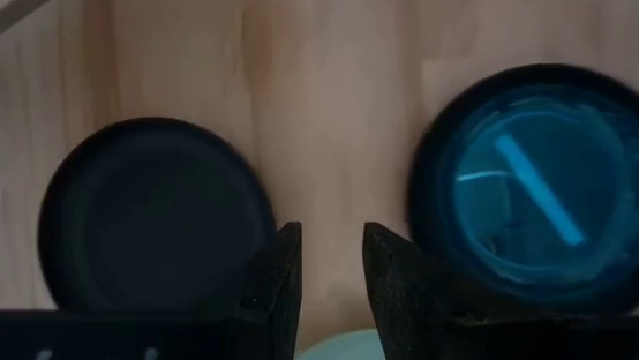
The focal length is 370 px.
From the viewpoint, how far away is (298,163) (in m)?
0.306

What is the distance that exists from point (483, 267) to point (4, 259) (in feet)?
1.326

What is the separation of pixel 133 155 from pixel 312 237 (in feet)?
0.532

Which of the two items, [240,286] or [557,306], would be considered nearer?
[240,286]

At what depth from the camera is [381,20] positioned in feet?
0.984

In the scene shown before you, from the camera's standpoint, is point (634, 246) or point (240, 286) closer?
point (240, 286)

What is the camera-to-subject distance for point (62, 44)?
30.8cm

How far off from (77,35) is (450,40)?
1.018 ft

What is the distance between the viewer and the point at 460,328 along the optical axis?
56 millimetres

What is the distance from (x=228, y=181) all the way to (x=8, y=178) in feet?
0.654

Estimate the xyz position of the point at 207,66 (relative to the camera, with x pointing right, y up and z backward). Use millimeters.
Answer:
(-93, 94, -305)

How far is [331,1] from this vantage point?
30.1cm

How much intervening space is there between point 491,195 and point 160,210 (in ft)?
0.878

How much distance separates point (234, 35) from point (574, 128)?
0.914 ft

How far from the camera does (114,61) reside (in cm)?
30.7

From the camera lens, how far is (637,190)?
0.287 meters

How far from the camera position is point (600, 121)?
0.947 ft

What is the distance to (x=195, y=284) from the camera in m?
0.310

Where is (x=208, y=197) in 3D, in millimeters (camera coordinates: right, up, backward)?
(-91, -15, -303)

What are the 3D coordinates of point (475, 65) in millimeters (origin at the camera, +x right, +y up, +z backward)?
(124, 91, -299)
